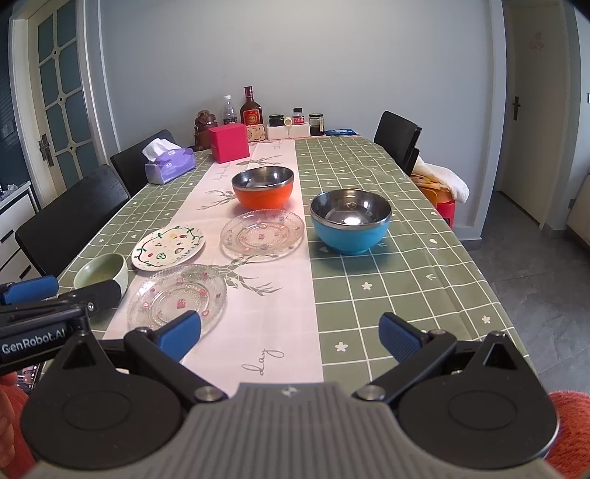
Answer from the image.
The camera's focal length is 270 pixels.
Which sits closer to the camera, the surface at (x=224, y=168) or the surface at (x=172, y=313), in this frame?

surface at (x=172, y=313)

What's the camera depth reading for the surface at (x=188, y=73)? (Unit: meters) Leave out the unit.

1.049

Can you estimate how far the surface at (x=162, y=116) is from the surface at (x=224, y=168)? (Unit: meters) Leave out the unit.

0.646

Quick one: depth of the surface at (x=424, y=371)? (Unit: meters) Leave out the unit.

0.063

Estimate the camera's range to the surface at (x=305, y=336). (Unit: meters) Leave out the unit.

0.308

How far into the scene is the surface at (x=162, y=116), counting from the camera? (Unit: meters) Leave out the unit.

1.162

